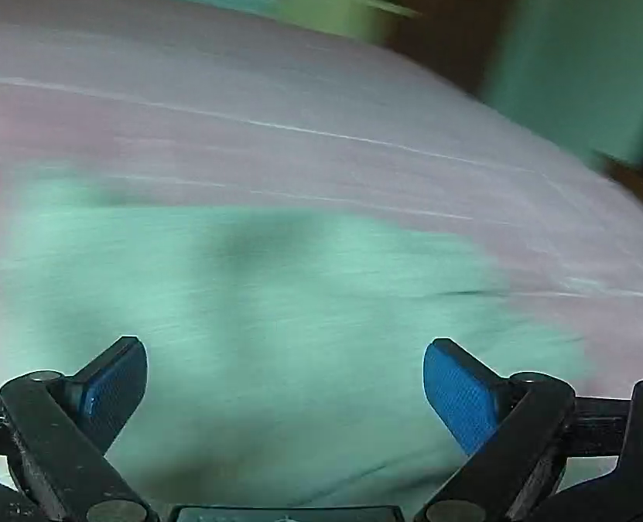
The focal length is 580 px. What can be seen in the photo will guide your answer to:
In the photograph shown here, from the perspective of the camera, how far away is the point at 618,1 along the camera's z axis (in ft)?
8.966

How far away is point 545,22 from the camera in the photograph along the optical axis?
3.178 m

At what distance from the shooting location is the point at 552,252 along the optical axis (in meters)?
0.712

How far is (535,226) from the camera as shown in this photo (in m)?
0.767

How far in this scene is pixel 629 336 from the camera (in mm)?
587

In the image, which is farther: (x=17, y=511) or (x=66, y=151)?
(x=66, y=151)

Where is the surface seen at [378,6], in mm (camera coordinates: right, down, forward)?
(253, -1062, 2287)

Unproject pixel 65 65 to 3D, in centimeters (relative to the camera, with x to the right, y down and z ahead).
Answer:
(-33.1, -25.0, 67.4)

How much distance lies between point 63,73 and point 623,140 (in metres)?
2.897

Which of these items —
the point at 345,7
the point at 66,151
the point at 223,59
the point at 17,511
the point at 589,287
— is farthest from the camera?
the point at 345,7

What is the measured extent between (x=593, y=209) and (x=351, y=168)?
484mm

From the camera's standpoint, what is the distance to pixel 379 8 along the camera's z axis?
2.344 meters

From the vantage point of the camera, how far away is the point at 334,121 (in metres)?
0.842

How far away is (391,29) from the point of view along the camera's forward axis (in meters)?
2.715

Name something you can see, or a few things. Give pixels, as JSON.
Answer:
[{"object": "grey pants", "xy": [255, 293]}]

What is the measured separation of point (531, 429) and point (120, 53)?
839 mm

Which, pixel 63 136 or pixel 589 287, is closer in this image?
pixel 63 136

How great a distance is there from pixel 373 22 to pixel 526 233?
1.927 metres
